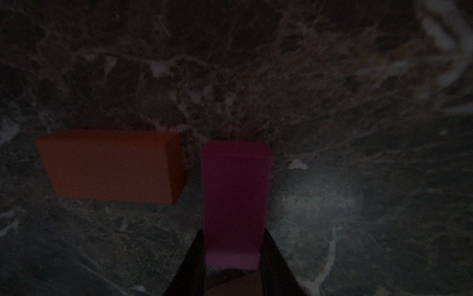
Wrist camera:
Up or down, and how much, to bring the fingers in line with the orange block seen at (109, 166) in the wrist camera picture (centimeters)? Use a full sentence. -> The gripper's vertical error to the orange block seen at (109, 166), expressed in its own frame, is 4.7 cm up.
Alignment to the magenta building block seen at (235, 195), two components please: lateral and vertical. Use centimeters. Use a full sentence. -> Lining the jaws up with the magenta building block seen at (235, 195) requires a translation of 0.1 cm right and 3.8 cm up.
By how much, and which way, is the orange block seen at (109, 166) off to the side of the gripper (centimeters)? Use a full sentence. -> To be in line with the orange block seen at (109, 166), the fingertips should slide 5.4 cm left.
